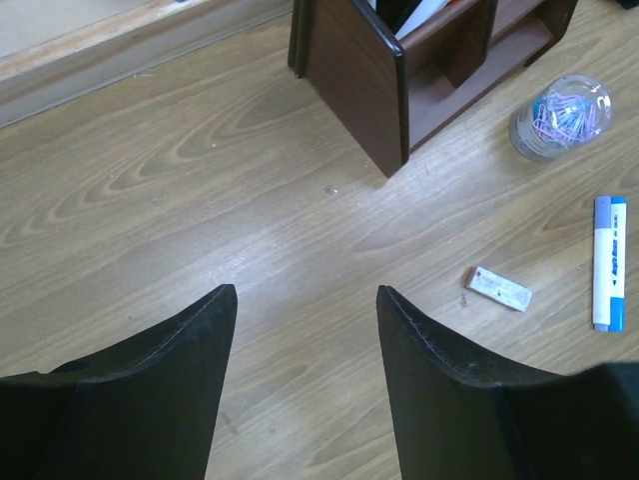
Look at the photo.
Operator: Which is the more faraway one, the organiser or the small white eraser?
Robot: The small white eraser.
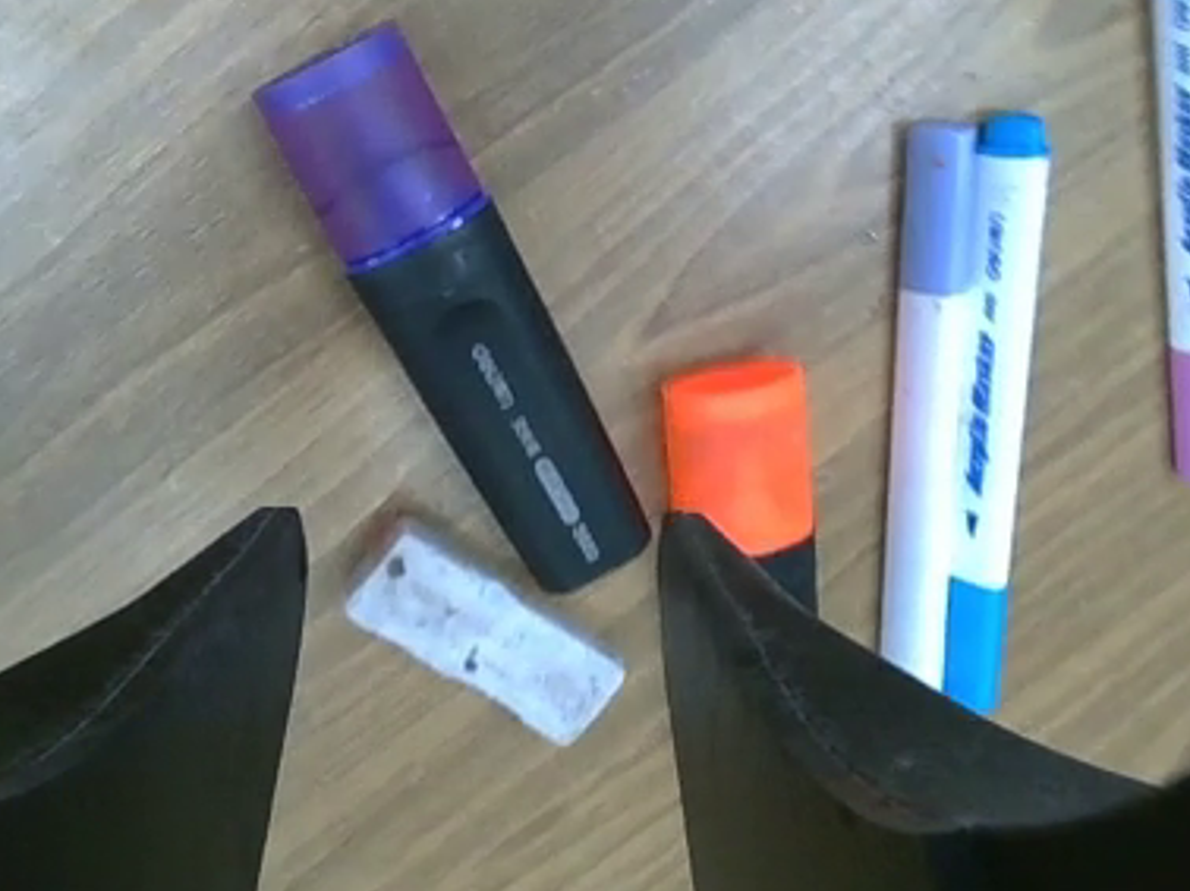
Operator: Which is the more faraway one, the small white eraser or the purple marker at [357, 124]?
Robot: The small white eraser.
